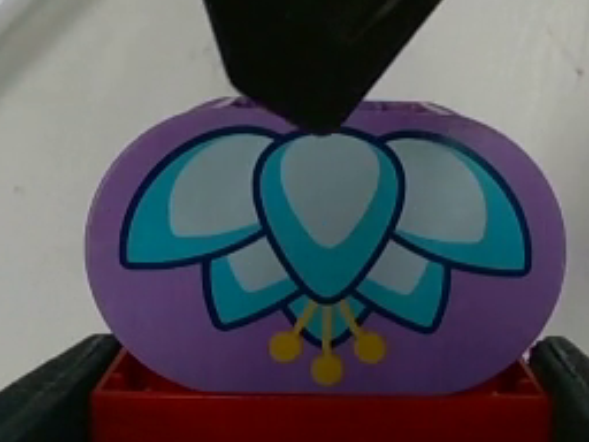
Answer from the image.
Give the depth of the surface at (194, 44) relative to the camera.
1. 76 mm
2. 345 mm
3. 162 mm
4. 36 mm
2

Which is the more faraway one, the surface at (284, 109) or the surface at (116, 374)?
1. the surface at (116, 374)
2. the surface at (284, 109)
1

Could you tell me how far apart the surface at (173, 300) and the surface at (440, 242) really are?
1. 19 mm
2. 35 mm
2

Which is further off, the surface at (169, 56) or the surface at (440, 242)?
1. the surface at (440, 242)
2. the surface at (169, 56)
2

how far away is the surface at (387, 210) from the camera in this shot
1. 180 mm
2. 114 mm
2

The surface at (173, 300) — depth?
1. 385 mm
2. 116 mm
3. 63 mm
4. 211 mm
2

